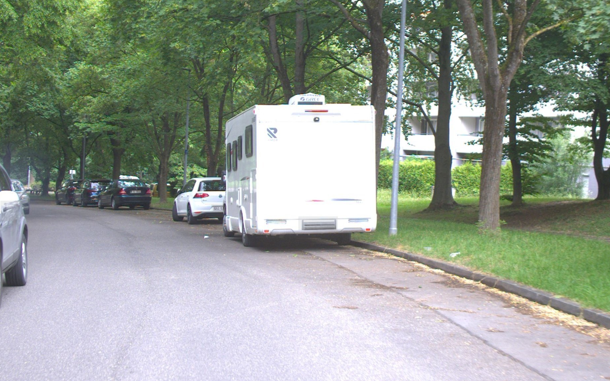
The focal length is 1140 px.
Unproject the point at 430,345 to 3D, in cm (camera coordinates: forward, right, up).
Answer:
(1005, 110, -136)

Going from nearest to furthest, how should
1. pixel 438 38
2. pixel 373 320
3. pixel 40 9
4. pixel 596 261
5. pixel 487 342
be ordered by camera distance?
pixel 487 342 < pixel 373 320 < pixel 596 261 < pixel 40 9 < pixel 438 38

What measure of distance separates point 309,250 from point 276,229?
1315 millimetres

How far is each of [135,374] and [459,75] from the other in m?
36.8

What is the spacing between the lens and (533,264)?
53.2 feet

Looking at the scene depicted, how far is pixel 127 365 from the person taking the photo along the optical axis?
9.08 meters

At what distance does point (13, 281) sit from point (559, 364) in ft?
21.6

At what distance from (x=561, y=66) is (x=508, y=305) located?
18930 millimetres

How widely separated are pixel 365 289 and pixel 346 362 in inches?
225

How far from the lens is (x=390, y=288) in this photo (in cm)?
1501

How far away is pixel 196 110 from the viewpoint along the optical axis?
52.0 metres

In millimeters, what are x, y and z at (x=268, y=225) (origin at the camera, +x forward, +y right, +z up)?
(21113, -676, -650)

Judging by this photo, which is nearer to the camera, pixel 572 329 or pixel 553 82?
pixel 572 329

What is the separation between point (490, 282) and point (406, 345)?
17.3 ft

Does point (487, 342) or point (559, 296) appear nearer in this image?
point (487, 342)

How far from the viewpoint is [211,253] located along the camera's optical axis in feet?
70.3

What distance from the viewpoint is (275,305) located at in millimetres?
13175

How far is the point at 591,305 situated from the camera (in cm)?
1194

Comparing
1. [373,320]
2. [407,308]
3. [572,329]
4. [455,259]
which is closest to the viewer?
[572,329]

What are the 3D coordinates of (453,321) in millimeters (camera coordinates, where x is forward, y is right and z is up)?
(11771, 1533, -1348)

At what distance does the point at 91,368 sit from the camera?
352 inches

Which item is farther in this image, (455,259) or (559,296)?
(455,259)

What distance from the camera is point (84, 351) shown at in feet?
32.3
